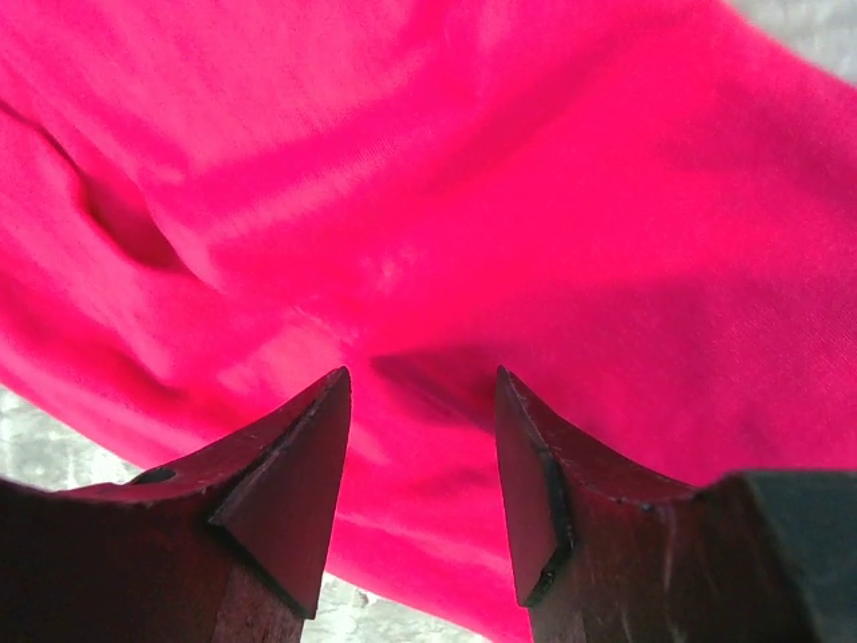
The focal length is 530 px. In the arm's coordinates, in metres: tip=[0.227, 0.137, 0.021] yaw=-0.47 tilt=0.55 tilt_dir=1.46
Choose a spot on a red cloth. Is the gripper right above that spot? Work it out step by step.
Red cloth: pixel (591, 194)
Going straight down, the gripper lands at: (427, 370)
Error right in the picture ~ 0.043 m
Error up in the picture ~ 0.053 m
Picture right, in the arm's axes = (cos(yaw), sin(yaw)) = (cos(-0.47), sin(-0.47)) = (0.892, -0.453)
Picture up, in the arm's axes = (-sin(yaw), cos(yaw)) = (0.453, 0.892)
Move = error right * picture right + error up * picture up = 0.043 * (0.892, -0.453) + 0.053 * (0.453, 0.892) = (0.062, 0.028) m
Target = tip + move = (0.227, 0.137) + (0.062, 0.028) = (0.289, 0.165) m
Length of the move = sqrt(0.062**2 + 0.028**2) = 0.068 m
Lined up (within 0.02 m)? 0.068 >= 0.02, so no
